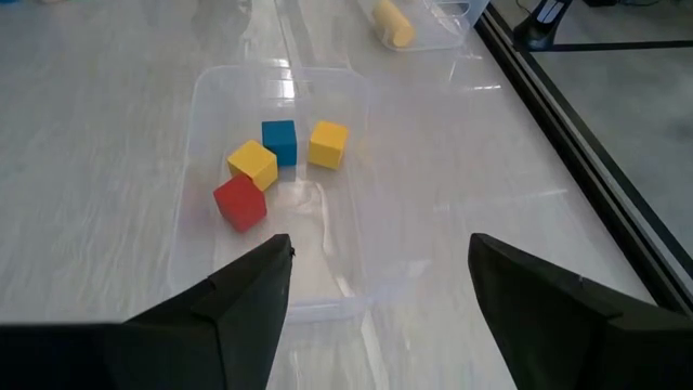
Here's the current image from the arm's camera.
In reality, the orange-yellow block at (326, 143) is 31mm wide.
